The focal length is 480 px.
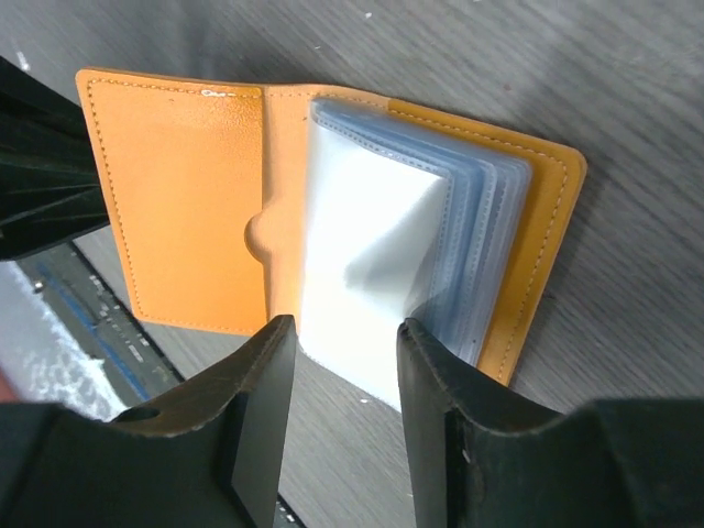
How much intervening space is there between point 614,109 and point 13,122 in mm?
173

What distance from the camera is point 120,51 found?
0.695 ft

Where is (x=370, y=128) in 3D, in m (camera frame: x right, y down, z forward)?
(0.005, -0.038, 0.134)

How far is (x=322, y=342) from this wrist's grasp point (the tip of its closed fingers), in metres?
0.03

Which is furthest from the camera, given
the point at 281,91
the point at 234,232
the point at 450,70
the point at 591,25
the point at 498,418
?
the point at 234,232

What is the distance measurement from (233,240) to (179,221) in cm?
2.0

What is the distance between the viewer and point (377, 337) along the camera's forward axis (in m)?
0.16

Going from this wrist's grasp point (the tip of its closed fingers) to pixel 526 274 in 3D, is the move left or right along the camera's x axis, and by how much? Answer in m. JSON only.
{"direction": "right", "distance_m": 0.050}

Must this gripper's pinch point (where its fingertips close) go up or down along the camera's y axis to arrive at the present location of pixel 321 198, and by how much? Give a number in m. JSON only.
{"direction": "up", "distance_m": 0.040}

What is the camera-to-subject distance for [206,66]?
0.598 ft

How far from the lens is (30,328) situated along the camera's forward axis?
1.557 ft

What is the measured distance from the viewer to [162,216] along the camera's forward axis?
0.17m

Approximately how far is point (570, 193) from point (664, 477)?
98 millimetres

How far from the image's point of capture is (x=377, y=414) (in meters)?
0.20

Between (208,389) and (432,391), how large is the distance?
1.62 inches

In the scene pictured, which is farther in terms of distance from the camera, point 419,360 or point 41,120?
point 41,120

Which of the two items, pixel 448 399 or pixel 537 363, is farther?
pixel 537 363

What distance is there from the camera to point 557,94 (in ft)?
0.37

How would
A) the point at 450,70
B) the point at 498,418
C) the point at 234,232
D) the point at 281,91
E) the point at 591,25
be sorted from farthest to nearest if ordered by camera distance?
the point at 234,232 > the point at 281,91 > the point at 450,70 > the point at 591,25 > the point at 498,418

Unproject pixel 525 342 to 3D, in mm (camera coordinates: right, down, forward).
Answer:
(53, 24, 145)

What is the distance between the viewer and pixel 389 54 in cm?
13.5

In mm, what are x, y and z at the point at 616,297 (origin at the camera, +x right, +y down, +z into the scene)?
(69, 9, 123)

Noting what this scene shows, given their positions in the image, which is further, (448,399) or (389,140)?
(389,140)

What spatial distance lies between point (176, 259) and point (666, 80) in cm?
16.0

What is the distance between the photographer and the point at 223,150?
6.08 inches

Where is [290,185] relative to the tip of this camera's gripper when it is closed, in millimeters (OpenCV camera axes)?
(-18, -46, 12)

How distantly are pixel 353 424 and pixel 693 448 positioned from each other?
194mm
